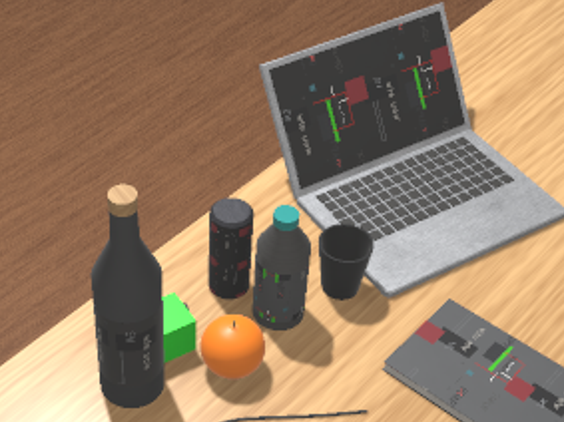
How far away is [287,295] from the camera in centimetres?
133.1

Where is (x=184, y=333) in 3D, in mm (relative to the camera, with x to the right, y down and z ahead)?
(-116, 145, 1310)

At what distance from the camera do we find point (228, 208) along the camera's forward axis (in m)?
1.33

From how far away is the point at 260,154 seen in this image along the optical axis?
9.723ft

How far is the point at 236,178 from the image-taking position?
288.8 centimetres

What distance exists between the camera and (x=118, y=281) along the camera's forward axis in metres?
1.14

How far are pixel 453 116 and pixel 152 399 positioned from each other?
2.147 feet

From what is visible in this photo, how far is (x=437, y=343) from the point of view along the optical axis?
53.37 inches

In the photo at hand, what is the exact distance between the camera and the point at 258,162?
9.643 ft

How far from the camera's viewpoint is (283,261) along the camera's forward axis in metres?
1.29

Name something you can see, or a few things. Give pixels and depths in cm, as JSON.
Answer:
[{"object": "cup", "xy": [343, 245], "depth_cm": 142.3}, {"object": "bottle", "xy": [128, 309], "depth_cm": 115.6}, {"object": "book", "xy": [491, 383], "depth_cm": 131.6}]

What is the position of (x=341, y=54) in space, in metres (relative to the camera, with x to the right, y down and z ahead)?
(0.082, -0.217, 1.549)
